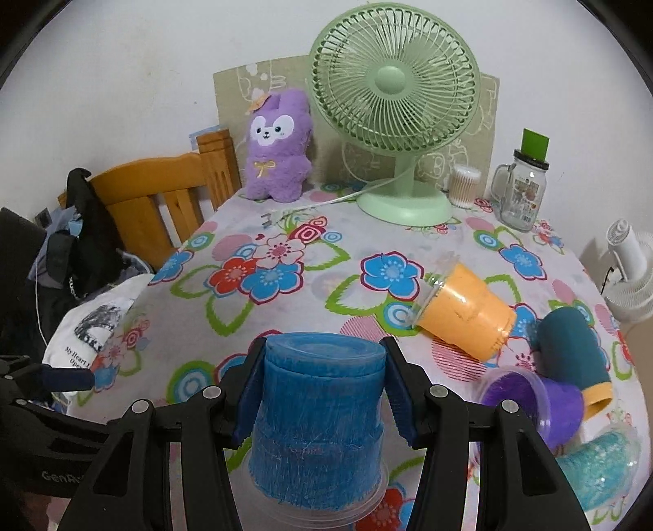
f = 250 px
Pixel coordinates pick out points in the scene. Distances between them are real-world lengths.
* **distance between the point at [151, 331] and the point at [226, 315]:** 3.8 inches
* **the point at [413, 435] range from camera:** 2.5 inches
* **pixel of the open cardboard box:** not visible
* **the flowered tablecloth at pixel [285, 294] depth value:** 10.6 inches
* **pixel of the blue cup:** [318, 425]
